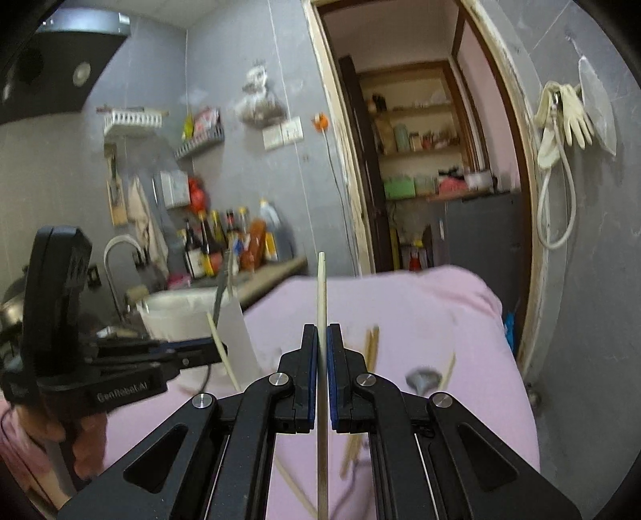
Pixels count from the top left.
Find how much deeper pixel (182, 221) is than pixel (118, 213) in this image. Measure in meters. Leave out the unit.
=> 0.314
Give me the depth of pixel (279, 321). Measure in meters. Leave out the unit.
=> 0.462
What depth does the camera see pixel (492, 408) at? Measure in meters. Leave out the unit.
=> 0.161
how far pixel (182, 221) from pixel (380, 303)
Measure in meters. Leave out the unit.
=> 0.982
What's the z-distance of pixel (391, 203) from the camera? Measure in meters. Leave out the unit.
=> 2.034
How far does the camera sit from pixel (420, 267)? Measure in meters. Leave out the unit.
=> 1.749
